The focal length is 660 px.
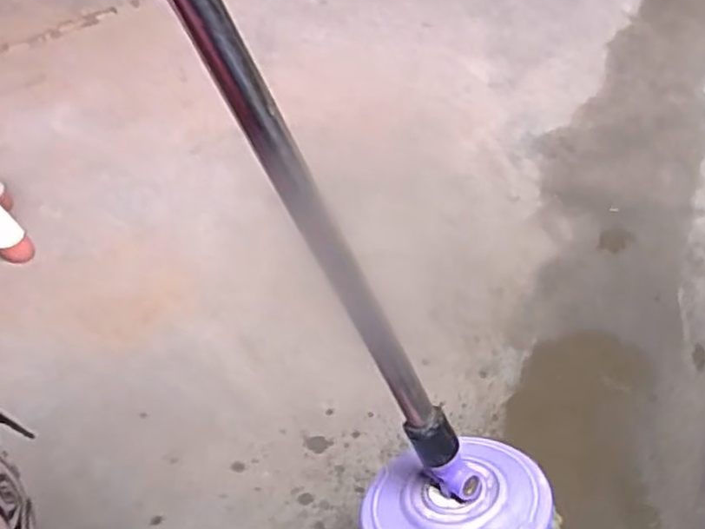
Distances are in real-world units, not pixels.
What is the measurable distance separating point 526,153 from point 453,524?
149.2 centimetres

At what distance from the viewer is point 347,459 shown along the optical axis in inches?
50.90

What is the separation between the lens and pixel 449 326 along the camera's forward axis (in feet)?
5.15

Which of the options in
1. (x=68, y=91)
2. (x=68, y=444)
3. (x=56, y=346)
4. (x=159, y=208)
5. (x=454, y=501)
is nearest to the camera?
(x=454, y=501)

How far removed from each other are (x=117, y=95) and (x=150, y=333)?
846 millimetres

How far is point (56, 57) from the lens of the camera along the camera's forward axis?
217.3 centimetres

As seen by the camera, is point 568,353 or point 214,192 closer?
point 568,353

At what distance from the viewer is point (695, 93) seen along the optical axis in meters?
1.92

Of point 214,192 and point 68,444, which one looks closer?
point 68,444

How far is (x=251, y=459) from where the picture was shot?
1.30 m

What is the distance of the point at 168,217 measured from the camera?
5.841ft

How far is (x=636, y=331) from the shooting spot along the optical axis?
4.606ft

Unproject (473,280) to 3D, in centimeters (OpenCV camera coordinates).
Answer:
(30.8, 3.9, 162.8)

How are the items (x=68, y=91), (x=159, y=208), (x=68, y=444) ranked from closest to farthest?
(x=68, y=444) < (x=159, y=208) < (x=68, y=91)

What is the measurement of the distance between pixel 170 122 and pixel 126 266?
532mm

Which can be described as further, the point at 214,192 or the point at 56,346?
the point at 214,192

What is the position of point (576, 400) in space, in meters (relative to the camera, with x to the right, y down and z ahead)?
(0.488, 0.298, 1.356)

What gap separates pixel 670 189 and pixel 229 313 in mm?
1204

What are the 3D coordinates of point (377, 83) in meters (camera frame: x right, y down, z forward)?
(0.086, -0.525, 1.988)

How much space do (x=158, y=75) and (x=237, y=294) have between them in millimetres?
916

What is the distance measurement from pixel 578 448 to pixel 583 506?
12.4 centimetres

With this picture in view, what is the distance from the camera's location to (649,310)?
141.6 cm

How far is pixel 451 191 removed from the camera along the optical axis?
1792mm
